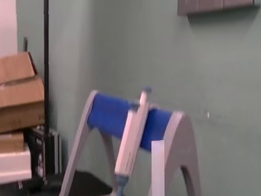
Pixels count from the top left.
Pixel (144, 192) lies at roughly 45.7 inches from the camera.
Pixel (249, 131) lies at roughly 30.6 inches from the camera.
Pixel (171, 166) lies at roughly 17.7 inches from the camera.
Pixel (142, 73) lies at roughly 45.5 inches from the camera.
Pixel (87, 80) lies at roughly 60.6 inches from the camera.
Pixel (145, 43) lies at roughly 44.3 inches from the camera.
